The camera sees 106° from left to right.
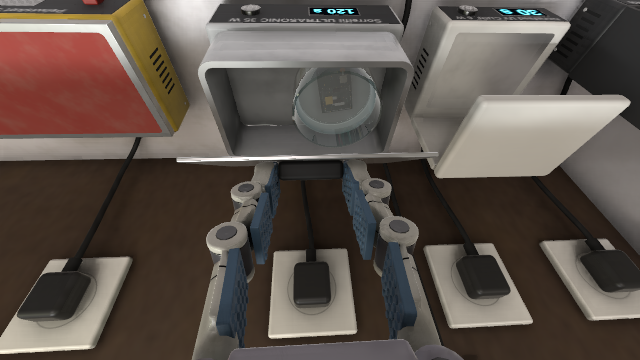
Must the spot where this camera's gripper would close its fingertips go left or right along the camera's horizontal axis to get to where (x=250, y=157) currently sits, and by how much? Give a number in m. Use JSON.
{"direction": "left", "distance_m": 0.035}

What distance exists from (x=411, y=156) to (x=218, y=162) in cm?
11.6

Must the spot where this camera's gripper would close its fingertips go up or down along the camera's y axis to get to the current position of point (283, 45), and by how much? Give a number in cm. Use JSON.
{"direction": "up", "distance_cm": 10.4}

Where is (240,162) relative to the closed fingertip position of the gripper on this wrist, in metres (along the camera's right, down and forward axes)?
(-0.046, -0.018, 0.016)

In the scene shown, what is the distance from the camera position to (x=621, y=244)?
11.90 inches

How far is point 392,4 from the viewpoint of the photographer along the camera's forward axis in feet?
0.758

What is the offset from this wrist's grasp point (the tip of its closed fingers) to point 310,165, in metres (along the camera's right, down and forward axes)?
(-0.001, -0.015, 0.006)

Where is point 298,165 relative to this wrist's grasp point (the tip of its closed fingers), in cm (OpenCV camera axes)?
(-0.8, -1.5, 0.5)

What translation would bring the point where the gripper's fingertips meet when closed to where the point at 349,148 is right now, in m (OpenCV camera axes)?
(0.034, -0.038, 0.102)

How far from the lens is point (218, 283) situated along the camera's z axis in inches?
2.96

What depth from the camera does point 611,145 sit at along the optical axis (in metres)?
0.319

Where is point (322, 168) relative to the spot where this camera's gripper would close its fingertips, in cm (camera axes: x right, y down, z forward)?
(0.6, -1.4, 0.6)

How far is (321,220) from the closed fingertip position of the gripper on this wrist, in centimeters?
17.8

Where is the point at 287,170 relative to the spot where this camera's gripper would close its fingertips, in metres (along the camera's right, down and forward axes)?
(-0.015, -0.012, 0.005)

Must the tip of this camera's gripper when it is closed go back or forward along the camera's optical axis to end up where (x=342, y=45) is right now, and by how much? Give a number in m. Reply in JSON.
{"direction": "forward", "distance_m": 0.039}

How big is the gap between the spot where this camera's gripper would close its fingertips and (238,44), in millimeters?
123

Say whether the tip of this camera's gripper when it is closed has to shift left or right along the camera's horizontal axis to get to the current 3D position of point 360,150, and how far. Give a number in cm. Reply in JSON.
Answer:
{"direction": "right", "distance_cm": 4.5}

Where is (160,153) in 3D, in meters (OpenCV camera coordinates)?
(-0.239, -0.040, 0.365)
